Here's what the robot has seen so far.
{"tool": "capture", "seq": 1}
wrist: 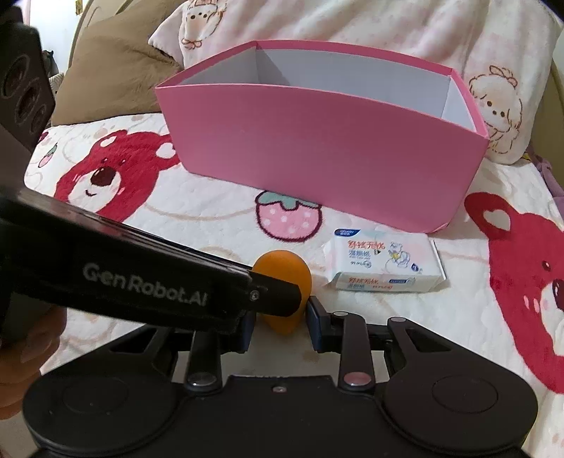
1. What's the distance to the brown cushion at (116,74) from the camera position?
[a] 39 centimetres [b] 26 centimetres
a
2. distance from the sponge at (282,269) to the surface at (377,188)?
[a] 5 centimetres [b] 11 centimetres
b
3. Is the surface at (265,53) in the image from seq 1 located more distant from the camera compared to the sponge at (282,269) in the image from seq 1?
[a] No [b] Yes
b
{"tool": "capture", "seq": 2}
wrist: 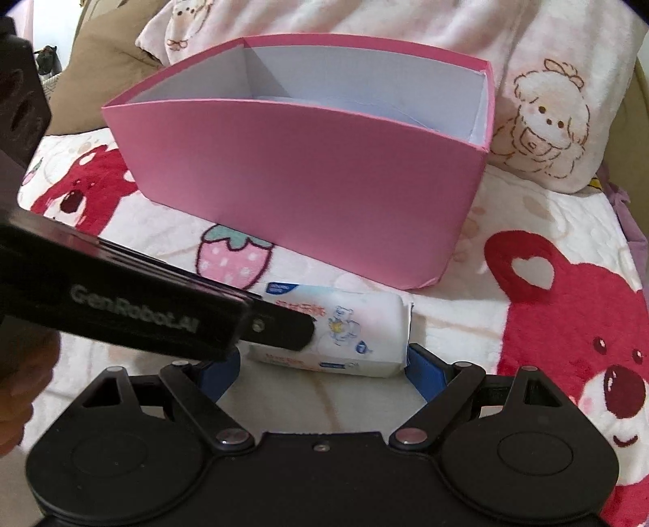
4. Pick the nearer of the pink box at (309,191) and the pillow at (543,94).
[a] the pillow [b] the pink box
b
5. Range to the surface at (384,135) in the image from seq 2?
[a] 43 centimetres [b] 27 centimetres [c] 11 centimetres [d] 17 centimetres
c
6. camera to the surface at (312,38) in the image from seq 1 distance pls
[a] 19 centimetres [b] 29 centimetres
b
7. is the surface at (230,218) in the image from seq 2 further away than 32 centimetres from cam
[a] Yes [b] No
b
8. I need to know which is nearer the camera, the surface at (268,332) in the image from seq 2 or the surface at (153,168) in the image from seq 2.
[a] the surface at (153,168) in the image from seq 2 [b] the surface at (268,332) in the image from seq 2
b
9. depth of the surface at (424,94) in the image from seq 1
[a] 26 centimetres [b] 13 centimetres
a
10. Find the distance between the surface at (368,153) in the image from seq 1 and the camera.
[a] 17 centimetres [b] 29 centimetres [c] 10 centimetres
a
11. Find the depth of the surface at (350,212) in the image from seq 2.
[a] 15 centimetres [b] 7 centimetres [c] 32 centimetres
a
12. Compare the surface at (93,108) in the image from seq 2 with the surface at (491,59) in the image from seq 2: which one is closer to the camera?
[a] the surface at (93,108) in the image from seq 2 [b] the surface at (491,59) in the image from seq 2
b
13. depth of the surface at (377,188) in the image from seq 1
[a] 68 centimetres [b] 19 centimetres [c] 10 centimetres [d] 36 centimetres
b
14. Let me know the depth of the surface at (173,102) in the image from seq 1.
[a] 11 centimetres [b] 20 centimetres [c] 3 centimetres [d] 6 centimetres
b
